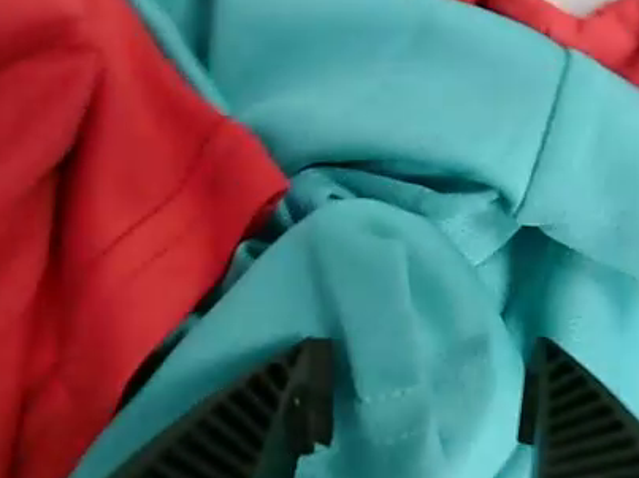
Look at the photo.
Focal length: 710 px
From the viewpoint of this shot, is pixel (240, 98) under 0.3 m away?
yes
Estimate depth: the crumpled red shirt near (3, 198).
That's 0.145 m.
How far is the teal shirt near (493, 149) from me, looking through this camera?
About 0.133 m.
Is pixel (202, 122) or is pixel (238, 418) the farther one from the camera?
Pixel (202, 122).
